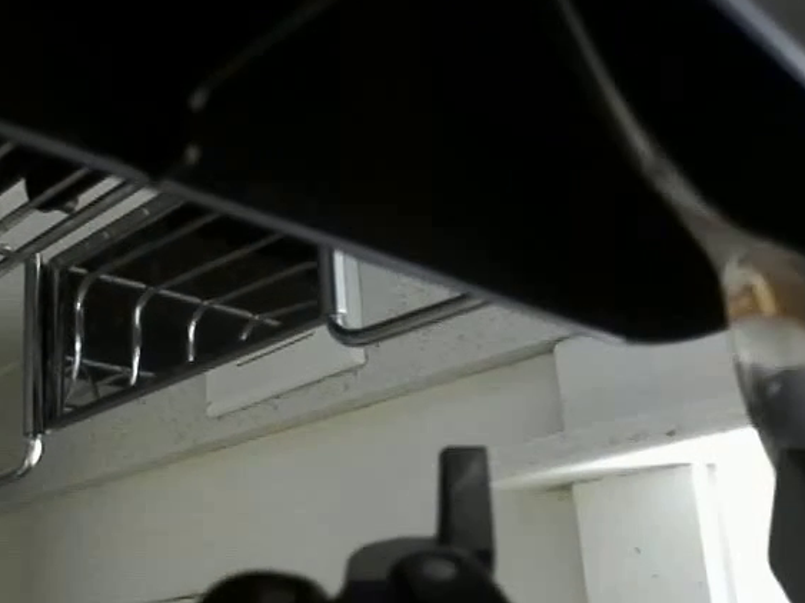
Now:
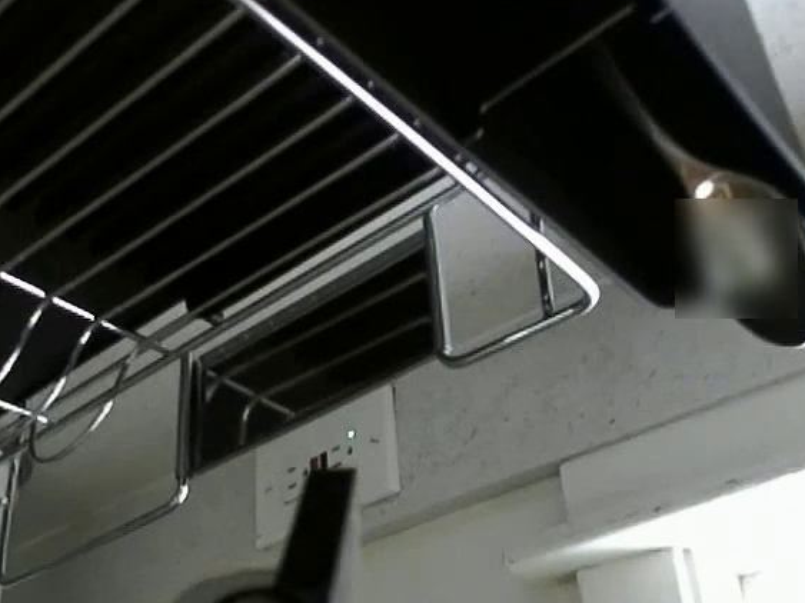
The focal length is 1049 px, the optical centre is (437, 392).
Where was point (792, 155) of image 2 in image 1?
out of view
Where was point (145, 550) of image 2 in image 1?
hidden
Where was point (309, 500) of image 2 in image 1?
on the gripper
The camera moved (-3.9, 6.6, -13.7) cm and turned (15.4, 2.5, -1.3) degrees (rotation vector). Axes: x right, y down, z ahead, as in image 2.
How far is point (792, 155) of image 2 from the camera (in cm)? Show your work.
In image 1: out of view, so can't triangulate
Estimated depth: about 26.1 cm
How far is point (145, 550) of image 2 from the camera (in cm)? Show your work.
In image 1: hidden, so can't triangulate
Estimated depth: about 80.6 cm
